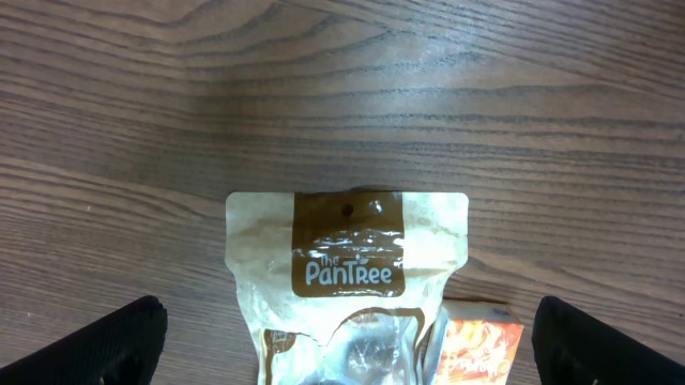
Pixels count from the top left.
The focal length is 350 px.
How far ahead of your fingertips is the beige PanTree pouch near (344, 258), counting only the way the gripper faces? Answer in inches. 4.0 in.
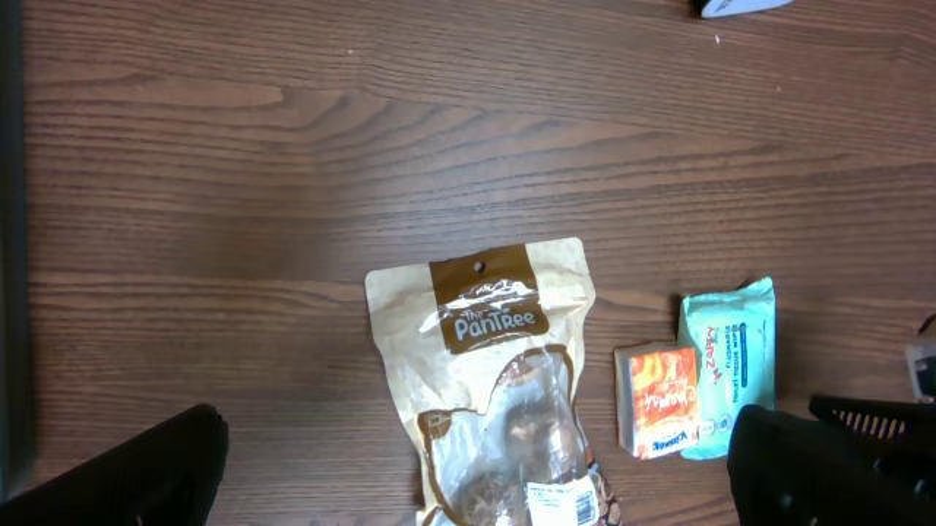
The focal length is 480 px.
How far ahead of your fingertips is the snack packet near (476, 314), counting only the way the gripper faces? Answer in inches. 7.5 in.
